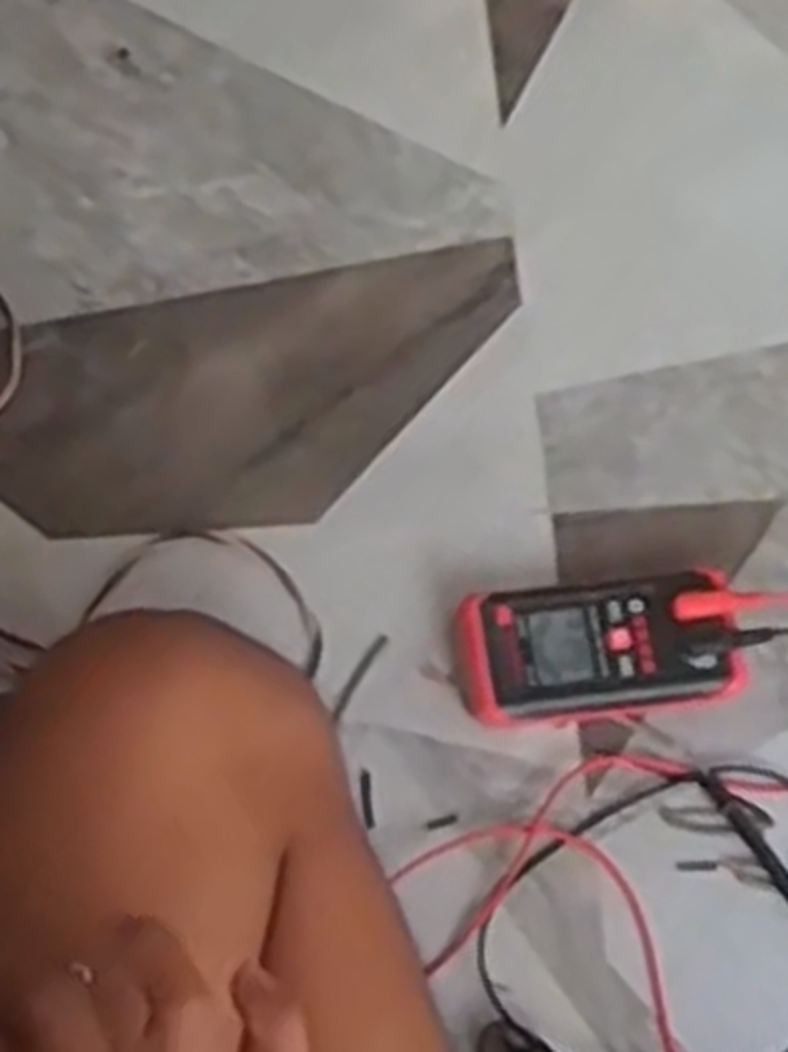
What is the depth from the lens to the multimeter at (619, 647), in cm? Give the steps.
Edges: (456, 661), (732, 630)
Actual size across the line of sight ≈ 12.4 cm
Size in pixels = √((732 − 456)² + (661 − 630)²) = 278 px
Focal length ≈ 1530 px
Distance from the camera = focal length × actual size / size in pixels = 1530 × 12.4 / 278 = 68.2 cm
